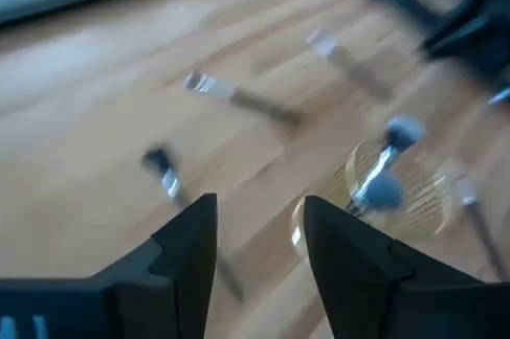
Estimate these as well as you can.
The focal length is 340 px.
Counting only the direction the gripper points, the makeup brush at pixel (202, 83) is ahead of the jaw tips by 29 centimetres.
Relative to my fingers, the makeup brush at pixel (202, 83) is on my left.
